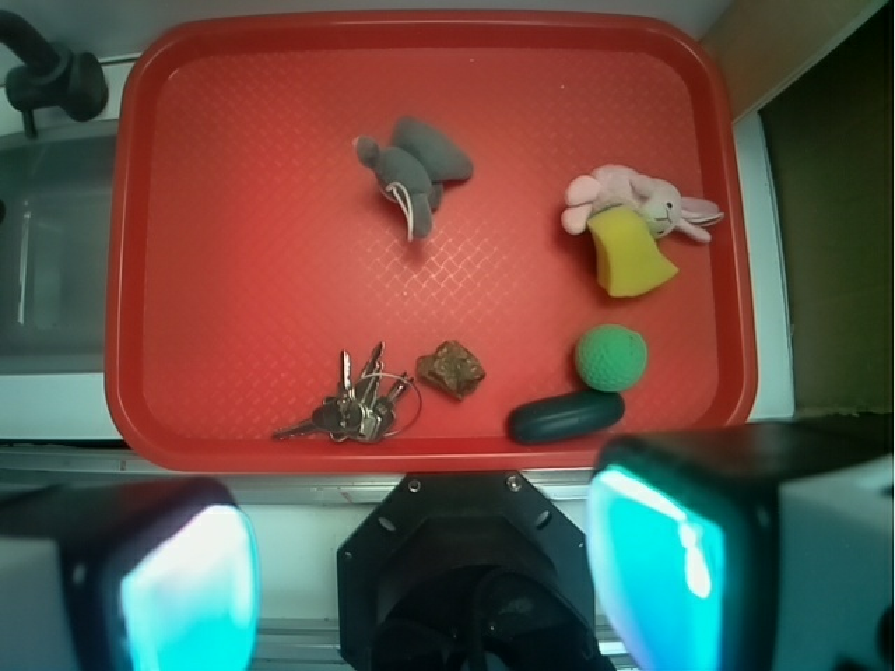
If the small round mint-green knit-textured ball at 611,355 were slid sideways to the nearer side edge of the photo, which edge would it reach, right or left?
(a) left
(b) right
b
Rotating the image by a half turn, which half holds the red plastic tray at 211,210, right or left?
(a) left
(b) right
b
